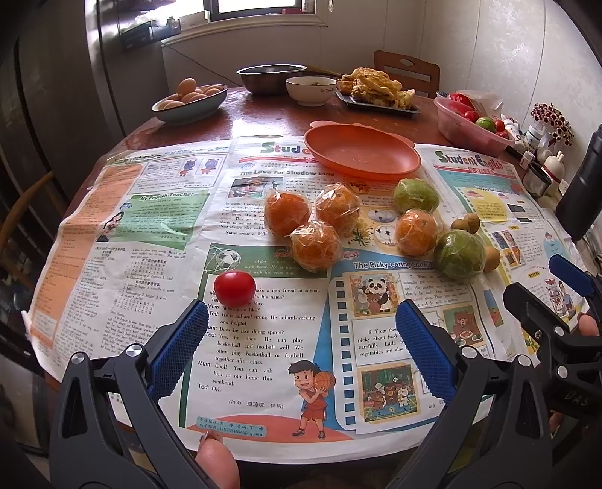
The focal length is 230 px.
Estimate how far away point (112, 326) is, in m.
0.143
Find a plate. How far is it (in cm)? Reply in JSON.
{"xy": [361, 152], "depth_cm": 30.9}
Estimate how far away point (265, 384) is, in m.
0.129
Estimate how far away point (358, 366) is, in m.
0.138
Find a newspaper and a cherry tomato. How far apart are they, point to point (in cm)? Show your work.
Newspaper: at (151, 241), depth ≈ 20.3 cm
Cherry tomato: at (234, 288), depth ≈ 15.2 cm
Gap across the image ≈ 11.3 cm
Depth gap = 20.3 - 15.2 = 5.1 cm
Total distance = sqrt(gap across the image^2 + depth gap^2) = sqrt(11.3^2 + 5.1^2) = 12.4 cm
